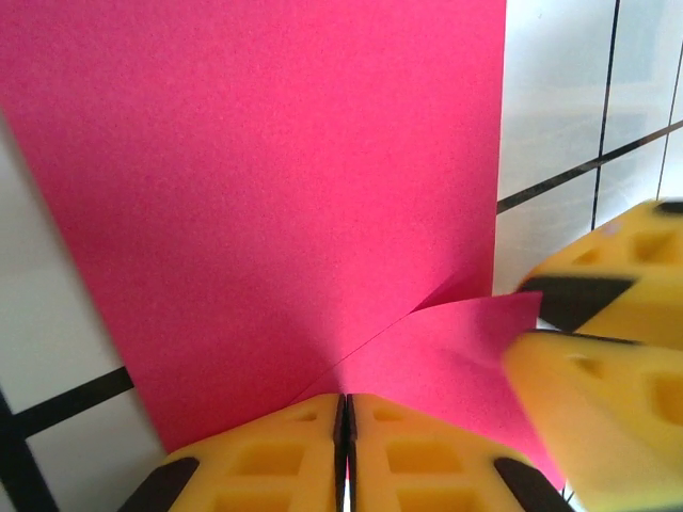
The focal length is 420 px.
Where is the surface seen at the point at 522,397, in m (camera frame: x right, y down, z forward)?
(0.042, 0.032, 0.097)

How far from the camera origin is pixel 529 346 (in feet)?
0.294

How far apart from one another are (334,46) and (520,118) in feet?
0.237

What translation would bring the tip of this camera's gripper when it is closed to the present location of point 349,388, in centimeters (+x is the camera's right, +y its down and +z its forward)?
(0.1, -0.5, 0.0)

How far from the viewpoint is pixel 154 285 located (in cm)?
6.2

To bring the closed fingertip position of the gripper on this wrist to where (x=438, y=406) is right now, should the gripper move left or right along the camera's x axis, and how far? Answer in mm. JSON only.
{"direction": "right", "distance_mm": 26}

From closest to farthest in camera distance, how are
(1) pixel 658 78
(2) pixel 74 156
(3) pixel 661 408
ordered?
(2) pixel 74 156, (3) pixel 661 408, (1) pixel 658 78

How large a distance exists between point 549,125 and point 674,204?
4.5cm

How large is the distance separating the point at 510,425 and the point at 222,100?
0.472 ft

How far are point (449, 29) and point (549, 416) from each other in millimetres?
87

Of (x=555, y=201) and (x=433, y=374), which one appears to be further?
(x=555, y=201)

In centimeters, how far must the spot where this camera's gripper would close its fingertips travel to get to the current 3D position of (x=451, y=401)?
4.4

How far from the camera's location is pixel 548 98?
130 millimetres

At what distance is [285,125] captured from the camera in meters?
0.070

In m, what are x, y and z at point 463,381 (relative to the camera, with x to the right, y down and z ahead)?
(0.037, 0.036, 0.124)

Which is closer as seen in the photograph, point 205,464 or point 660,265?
point 205,464

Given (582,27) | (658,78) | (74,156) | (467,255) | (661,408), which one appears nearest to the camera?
(74,156)

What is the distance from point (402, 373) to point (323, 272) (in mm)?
39

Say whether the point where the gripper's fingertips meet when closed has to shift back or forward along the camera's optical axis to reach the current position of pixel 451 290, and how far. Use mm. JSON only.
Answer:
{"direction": "forward", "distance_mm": 19}

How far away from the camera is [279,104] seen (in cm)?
6.8

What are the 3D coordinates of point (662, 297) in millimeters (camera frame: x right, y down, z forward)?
(73, 9, 95)

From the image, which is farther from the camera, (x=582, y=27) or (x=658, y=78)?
(x=658, y=78)

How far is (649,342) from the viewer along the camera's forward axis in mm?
106

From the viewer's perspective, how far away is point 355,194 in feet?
0.274

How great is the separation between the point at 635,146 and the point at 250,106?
20.4 cm

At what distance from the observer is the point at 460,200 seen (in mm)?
107

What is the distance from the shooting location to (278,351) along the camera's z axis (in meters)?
0.079
